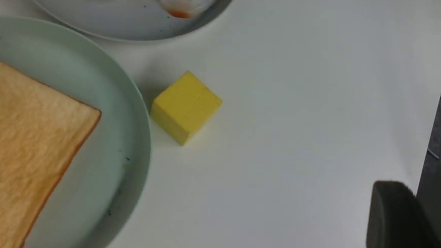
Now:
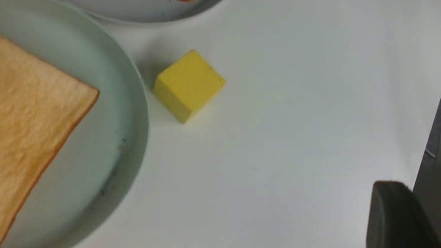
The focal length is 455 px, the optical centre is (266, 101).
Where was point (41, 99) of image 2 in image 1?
[45, 123]
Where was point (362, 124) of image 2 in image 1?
[362, 132]
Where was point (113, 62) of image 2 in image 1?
[114, 83]
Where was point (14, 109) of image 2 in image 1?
[19, 134]
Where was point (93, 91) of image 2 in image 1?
[95, 112]
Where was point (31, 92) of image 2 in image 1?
[35, 117]
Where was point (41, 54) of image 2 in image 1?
[43, 78]
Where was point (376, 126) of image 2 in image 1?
[377, 133]
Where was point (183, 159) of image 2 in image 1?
[187, 175]
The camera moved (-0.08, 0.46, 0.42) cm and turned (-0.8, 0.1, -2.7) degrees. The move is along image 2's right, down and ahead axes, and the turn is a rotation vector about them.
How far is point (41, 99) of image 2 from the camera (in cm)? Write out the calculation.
Same point in image 1: (45, 123)
Lens distortion: small
With the camera's turn undone = (45, 123) rotated by (0.8, -0.1, 2.7) degrees = (43, 106)
Shift in y = 106 - 99 = 7 px, too small to triangulate
Estimated depth ≈ 29.9 cm
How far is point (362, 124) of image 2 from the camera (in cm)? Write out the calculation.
Same point in image 1: (362, 132)
Lens distortion: small
With the camera's turn undone = (362, 132) rotated by (0.8, -0.1, 2.7) degrees = (360, 130)
Shift in y = 130 - 124 = 6 px, too small to triangulate
Estimated depth ≈ 39.8 cm
